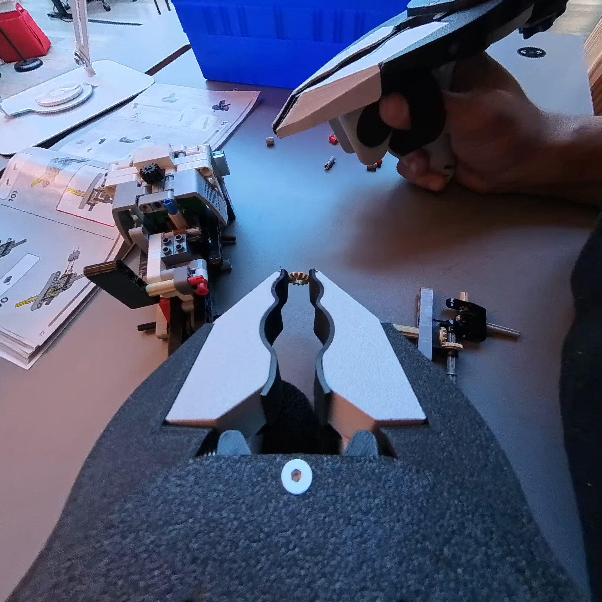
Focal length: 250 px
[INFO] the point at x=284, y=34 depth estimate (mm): 293
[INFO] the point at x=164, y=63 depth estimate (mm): 412
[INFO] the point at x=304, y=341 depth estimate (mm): 174
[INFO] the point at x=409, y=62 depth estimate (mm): 132
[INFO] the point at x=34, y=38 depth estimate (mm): 2414
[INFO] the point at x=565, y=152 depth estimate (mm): 186
